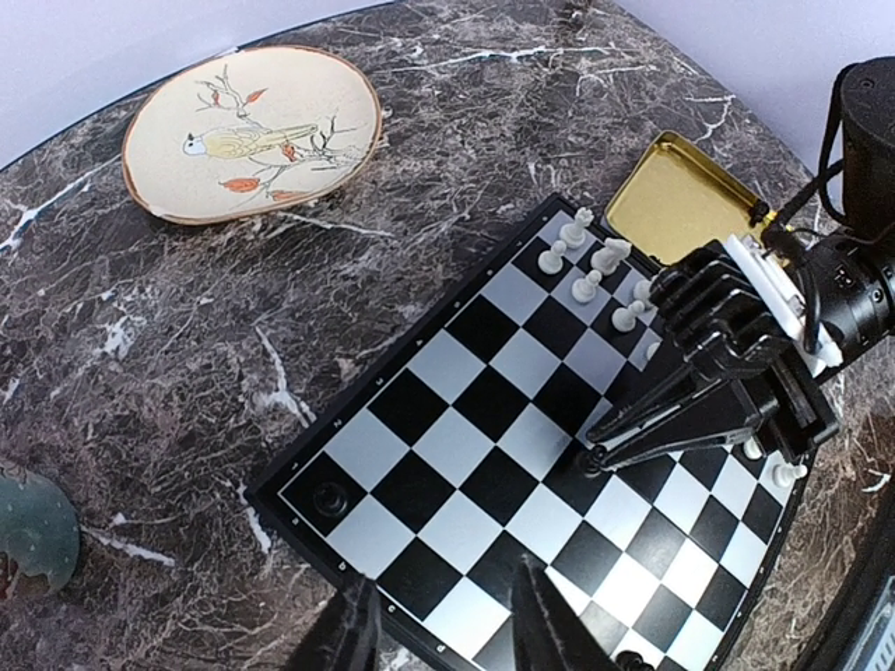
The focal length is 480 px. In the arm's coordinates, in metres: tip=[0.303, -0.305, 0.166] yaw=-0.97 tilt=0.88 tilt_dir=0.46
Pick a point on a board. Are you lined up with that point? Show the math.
Board: at (449, 448)
Where the gripper would land if it went straight down: (399, 570)
Gap right in the image ≈ 0.026 m
Gap up in the image ≈ 0.062 m
Image right, in the arm's axes = (cos(yaw), sin(yaw)) = (cos(-0.97), sin(-0.97)) = (0.565, -0.825)
Image up, in the arm's axes = (-sin(yaw), cos(yaw)) = (0.825, 0.565)
Move = gap right * image right + gap up * image up = 0.026 * (0.565, -0.825) + 0.062 * (0.825, 0.565) = (0.066, 0.014) m
New position = tip + move = (0.303, -0.305) + (0.066, 0.014) = (0.369, -0.291) m
Length of the move = sqrt(0.066^2 + 0.014^2) = 0.067 m
Lined up (within 0.02 m)? 0.067 >= 0.02, so no
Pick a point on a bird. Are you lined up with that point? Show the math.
Bird: at (221, 143)
Where the gripper would land if it went straight down: (399, 570)
Gap right in the image ≈ -0.142 m
Gap up in the image ≈ 0.278 m
Image right, in the arm's axes = (cos(yaw), sin(yaw)) = (cos(-0.97), sin(-0.97)) = (0.565, -0.825)
Image up, in the arm's axes = (-sin(yaw), cos(yaw)) = (0.825, 0.565)
Move = gap right * image right + gap up * image up = -0.142 * (0.565, -0.825) + 0.278 * (0.825, 0.565) = (0.149, 0.274) m
New position = tip + move = (0.303, -0.305) + (0.149, 0.274) = (0.452, -0.031) m
Length of the move = sqrt(0.149^2 + 0.274^2) = 0.312 m
Lined up (within 0.02 m)? 0.312 >= 0.02, so no
